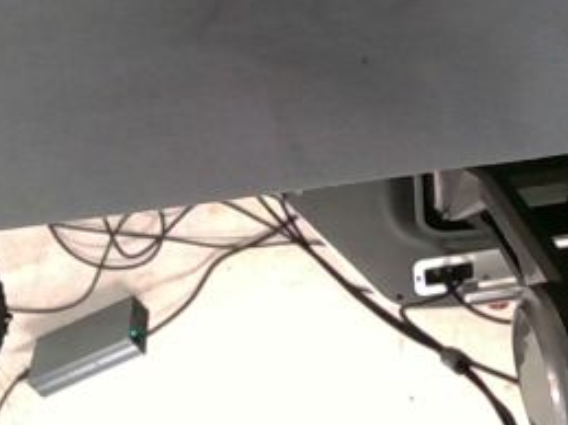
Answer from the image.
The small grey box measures 0.1 m across.
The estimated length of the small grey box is 0.2 m.
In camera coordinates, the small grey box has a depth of 1.4 m.
